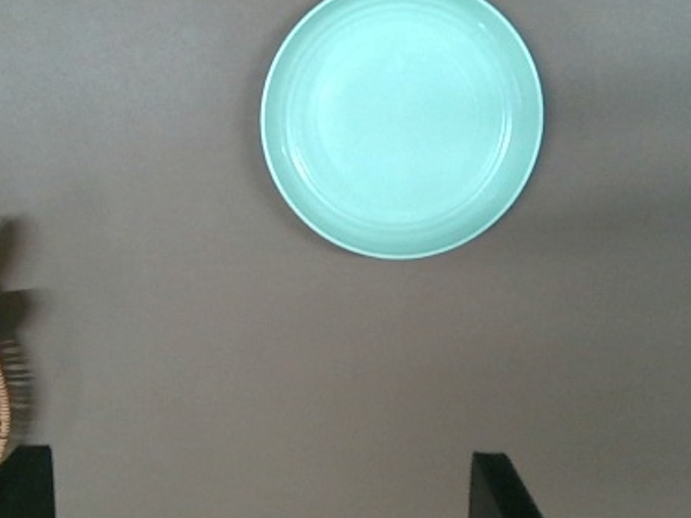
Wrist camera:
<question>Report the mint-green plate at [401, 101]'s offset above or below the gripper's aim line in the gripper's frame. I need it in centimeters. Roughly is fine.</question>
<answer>12 centimeters up</answer>
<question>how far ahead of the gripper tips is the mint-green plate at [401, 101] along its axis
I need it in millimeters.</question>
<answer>Roughly 363 millimeters</answer>
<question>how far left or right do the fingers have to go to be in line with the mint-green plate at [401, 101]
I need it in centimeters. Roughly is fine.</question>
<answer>8 centimeters right</answer>
